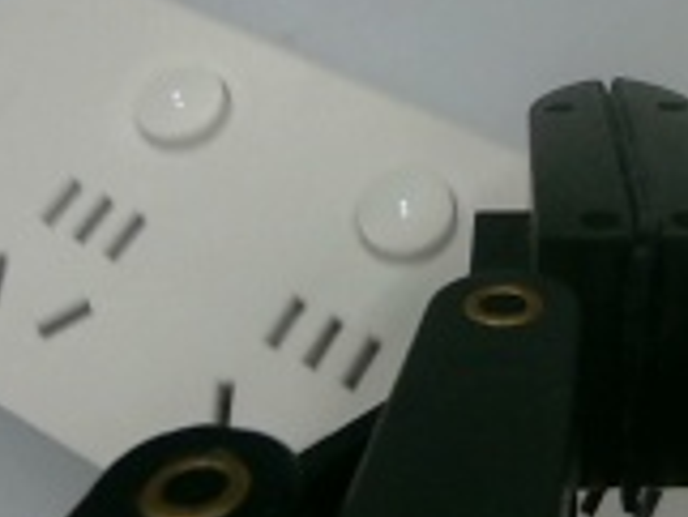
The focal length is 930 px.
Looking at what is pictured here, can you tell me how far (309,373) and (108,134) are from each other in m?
0.05

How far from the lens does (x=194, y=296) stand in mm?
142

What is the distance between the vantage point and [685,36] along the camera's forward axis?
0.18m

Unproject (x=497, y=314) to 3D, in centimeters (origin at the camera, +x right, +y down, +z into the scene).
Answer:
(1.3, 0.5, 7.5)

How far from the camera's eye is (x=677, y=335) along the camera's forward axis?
0.08 m

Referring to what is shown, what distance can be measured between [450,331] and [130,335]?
79mm

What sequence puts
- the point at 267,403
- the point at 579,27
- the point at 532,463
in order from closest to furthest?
1. the point at 532,463
2. the point at 267,403
3. the point at 579,27

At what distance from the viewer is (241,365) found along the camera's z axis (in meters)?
0.14

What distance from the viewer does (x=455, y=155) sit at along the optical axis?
142 mm

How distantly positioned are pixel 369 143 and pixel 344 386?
0.04 m

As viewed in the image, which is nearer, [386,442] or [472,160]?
[386,442]

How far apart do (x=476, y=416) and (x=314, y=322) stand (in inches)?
2.87

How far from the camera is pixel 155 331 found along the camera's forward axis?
0.14 m

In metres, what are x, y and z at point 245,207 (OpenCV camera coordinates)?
(-0.014, -0.008, 0.146)

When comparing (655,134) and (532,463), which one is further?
(655,134)

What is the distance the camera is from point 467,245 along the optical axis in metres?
0.14

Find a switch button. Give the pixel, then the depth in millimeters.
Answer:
[412, 207], 138 millimeters

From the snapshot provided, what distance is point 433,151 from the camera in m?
0.14
